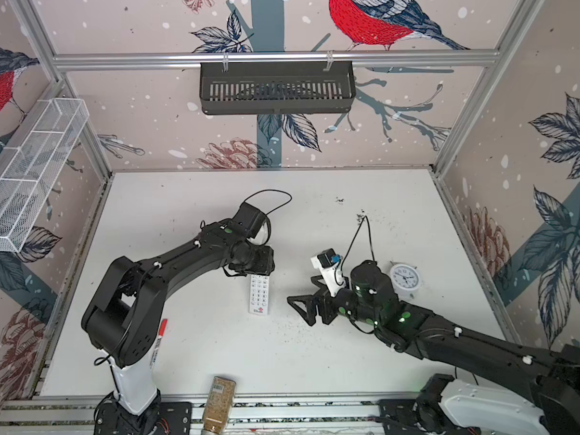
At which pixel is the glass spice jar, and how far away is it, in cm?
(219, 404), 72.8 cm
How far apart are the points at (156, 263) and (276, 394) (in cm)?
48.3
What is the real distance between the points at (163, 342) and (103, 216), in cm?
48.9
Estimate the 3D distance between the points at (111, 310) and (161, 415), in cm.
40.2
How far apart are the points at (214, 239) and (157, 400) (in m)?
0.331
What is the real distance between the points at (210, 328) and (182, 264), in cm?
39.9
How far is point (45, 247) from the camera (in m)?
0.957
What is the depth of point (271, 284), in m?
0.953
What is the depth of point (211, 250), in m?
0.618
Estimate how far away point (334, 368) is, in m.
0.822
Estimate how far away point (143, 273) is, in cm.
51.3
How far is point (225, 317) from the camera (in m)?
0.923
